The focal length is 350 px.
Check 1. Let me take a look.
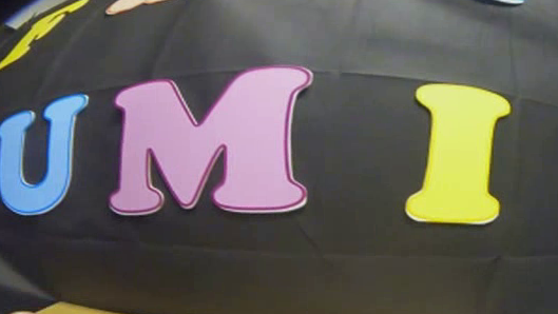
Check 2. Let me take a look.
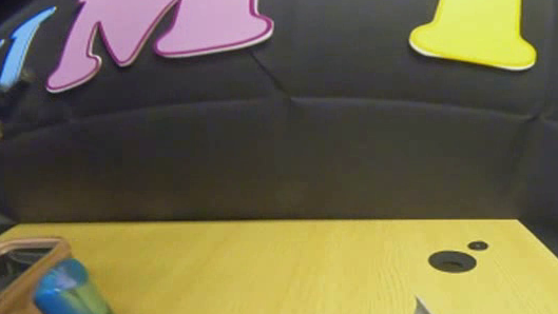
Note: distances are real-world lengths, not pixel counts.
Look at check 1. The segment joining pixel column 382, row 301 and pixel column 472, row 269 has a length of 18.0 cm.
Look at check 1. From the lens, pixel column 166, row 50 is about 61.8 cm away.
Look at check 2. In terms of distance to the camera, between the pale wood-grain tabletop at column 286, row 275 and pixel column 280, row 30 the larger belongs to pixel column 280, row 30.
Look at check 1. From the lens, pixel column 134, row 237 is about 58.7 cm away.
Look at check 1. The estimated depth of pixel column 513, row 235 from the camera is 47.3 cm.
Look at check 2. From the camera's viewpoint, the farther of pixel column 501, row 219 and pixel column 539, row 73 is pixel column 501, row 219.
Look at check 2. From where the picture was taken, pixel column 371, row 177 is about 43.5 cm away.
